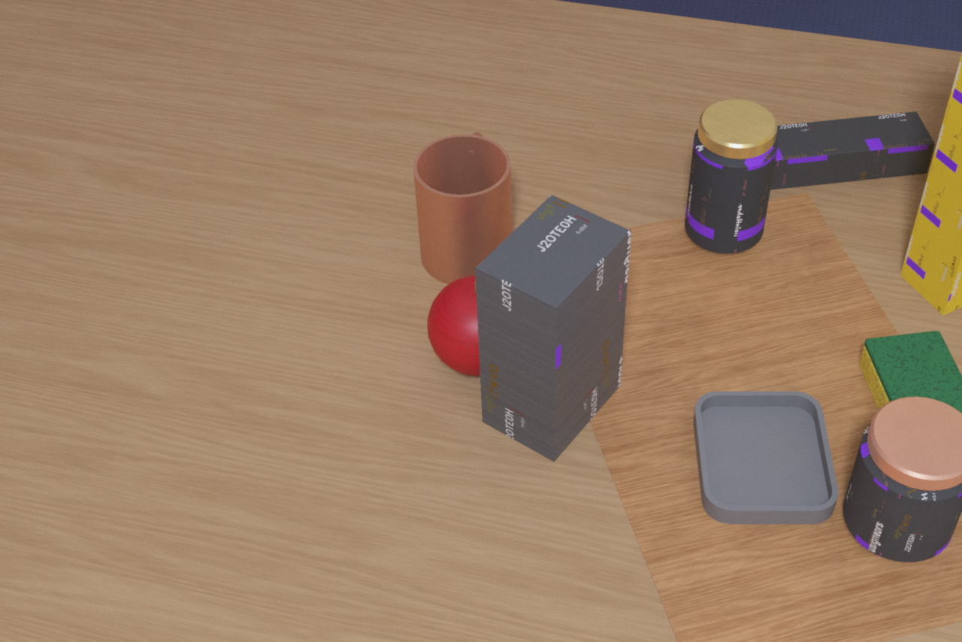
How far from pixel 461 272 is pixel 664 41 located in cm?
40.2

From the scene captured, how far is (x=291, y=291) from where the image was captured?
1126 millimetres

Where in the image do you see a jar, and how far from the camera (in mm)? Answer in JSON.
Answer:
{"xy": [907, 480], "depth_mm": 861}

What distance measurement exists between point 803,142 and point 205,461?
1.934ft

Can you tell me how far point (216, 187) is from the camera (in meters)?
1.222

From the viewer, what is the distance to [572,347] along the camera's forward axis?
0.924 metres

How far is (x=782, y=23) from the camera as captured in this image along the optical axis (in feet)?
8.760

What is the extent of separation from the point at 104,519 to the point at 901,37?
2.109m

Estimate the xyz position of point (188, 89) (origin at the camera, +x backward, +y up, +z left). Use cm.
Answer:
(-132.7, 23.0, 29.2)

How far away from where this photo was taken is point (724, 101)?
3.577ft

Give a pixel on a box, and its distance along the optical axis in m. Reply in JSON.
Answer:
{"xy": [552, 325], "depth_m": 0.887}

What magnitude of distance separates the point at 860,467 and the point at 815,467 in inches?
3.25

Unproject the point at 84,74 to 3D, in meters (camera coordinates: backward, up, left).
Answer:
(-1.350, 0.249, 0.402)

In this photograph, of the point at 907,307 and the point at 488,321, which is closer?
the point at 488,321

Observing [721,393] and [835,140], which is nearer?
[721,393]

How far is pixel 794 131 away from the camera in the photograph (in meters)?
1.197

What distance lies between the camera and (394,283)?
1129mm

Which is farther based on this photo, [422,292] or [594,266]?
[422,292]

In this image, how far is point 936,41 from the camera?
2.612 m
